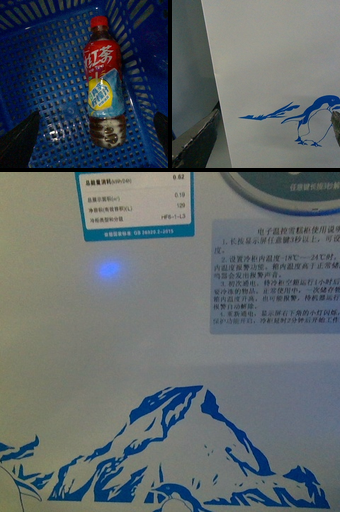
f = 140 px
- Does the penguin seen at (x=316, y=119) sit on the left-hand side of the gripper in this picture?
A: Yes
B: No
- B
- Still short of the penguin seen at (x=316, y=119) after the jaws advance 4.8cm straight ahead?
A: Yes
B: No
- A
